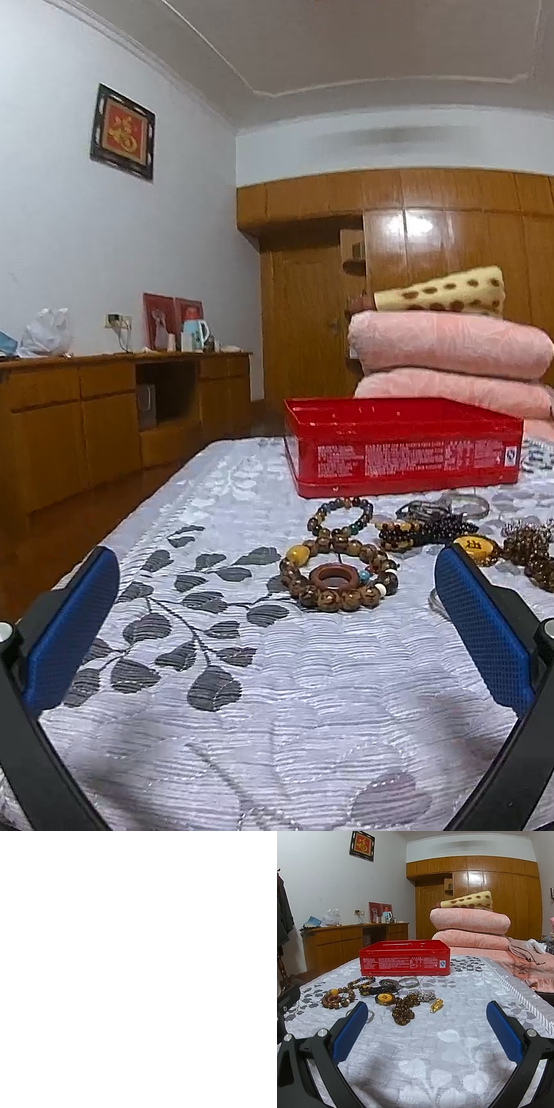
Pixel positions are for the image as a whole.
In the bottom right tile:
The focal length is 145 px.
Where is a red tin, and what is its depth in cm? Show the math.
Location: (404, 958)
Endpoints: (359, 958), (450, 957)
Apparent size = √((450 - 359)² + (958 - 957)²) = 91 px
Actual size ≈ 23.7 cm
Depth = focal length · actual size / apparent size = 145 · 23.7 / 91 = 37.8 cm
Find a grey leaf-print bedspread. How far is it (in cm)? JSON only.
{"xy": [450, 1043], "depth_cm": 14.4}
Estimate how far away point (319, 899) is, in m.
1.483
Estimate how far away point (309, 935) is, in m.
1.260
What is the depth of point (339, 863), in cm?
159.7
